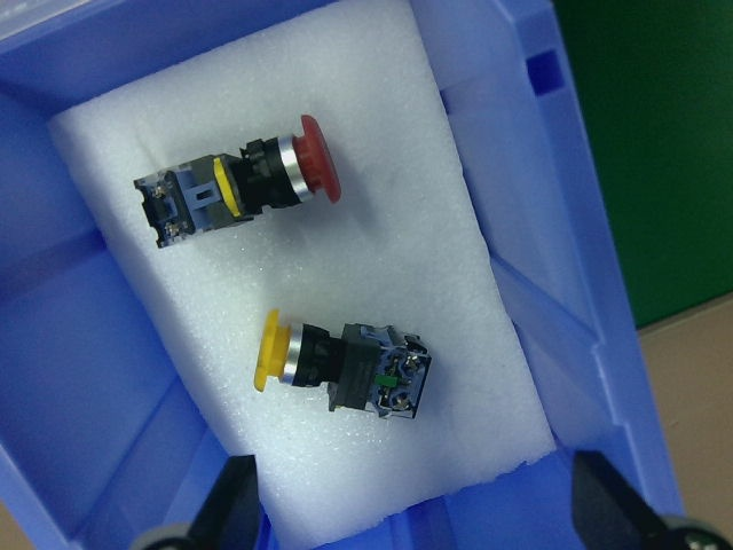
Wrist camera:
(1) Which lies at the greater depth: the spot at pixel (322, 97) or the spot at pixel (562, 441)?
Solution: spot at pixel (562, 441)
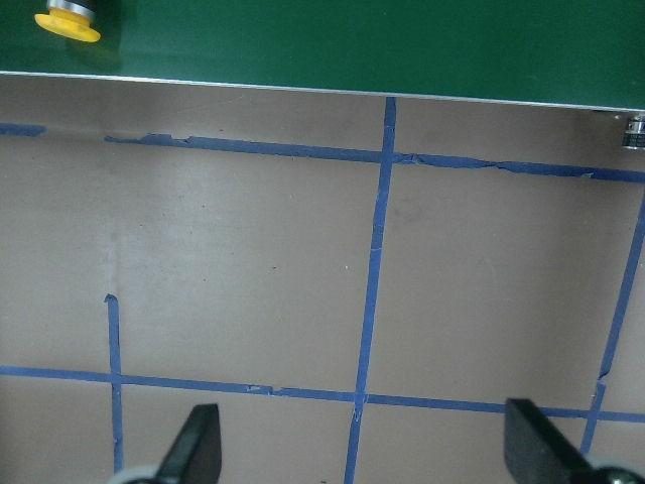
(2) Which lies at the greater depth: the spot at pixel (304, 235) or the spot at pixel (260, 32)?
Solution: spot at pixel (304, 235)
